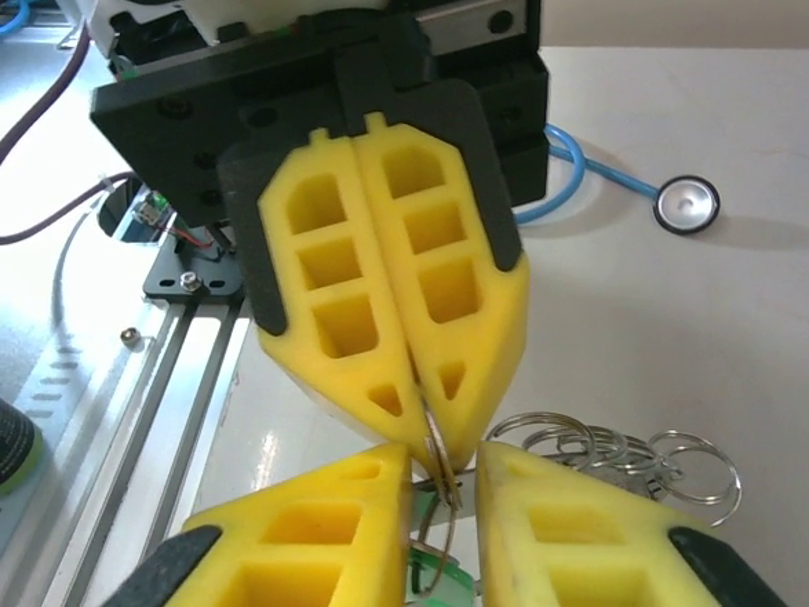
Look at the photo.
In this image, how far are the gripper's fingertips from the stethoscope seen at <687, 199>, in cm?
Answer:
36.8 centimeters
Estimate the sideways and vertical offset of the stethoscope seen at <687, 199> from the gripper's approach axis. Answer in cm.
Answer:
right: 18.0 centimeters and down: 5.7 centimeters
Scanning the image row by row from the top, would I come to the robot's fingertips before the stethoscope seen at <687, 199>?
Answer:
no
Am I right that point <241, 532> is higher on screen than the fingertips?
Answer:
no
